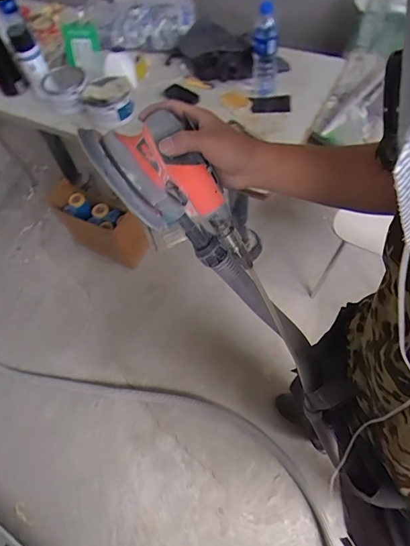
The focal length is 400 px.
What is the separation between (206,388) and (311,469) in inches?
16.60

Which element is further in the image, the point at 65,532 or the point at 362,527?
the point at 65,532

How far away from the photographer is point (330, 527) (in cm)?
116.3

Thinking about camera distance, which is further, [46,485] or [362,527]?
[46,485]

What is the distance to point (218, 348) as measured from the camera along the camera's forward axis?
1.493 metres

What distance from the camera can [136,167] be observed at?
0.453 meters

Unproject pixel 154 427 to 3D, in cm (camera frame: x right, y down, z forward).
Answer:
(-17.1, 52.7, 136.6)

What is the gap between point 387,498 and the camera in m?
0.490

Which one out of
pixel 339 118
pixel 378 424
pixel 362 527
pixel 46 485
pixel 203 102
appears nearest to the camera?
pixel 378 424

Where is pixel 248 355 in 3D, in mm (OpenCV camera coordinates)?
(159, 301, 1457)

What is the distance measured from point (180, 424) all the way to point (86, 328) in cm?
51.8

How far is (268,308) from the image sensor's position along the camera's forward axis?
24.14 inches

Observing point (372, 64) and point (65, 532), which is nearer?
point (65, 532)

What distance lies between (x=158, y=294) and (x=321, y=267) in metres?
0.665

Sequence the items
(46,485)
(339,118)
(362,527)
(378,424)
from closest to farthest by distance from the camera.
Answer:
(378,424), (362,527), (46,485), (339,118)

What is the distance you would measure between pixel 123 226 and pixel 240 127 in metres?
0.660

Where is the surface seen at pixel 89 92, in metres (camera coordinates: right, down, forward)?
(-0.326, -0.510, 1.136)

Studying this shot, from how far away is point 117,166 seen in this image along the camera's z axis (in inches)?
17.11

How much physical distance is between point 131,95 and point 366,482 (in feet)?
3.562

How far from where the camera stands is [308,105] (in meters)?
1.104

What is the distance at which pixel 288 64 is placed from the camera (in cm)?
118.5

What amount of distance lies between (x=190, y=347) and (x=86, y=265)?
1.758 feet

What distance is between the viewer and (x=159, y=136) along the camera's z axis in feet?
1.453
